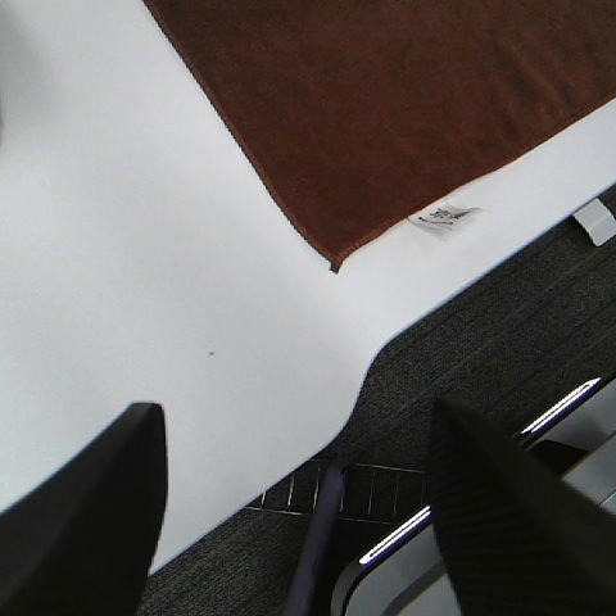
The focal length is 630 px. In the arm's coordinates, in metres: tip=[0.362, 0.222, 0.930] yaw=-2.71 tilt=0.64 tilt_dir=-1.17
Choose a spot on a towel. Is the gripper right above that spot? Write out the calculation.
Towel: at (426, 104)
Spot straight below the gripper: (274, 456)
Gap right in the image ≈ 0.087 m
Gap up in the image ≈ 0.202 m
Image right, in the arm's axes = (cos(yaw), sin(yaw)) = (cos(-2.71), sin(-2.71)) = (-0.908, -0.418)
Image up, in the arm's axes = (-sin(yaw), cos(yaw)) = (0.418, -0.908)
Move = gap right × image right + gap up × image up = 0.087 × (-0.908, -0.418) + 0.202 × (0.418, -0.908) = (0.005, -0.220) m
Target = tip + move = (0.362, 0.222) + (0.005, -0.220) = (0.367, 0.002) m
Length of the move = √(0.005² + (-0.220)²) = 0.220 m
Lined up (within 0.02 m)? 0.220 ≥ 0.02, so no
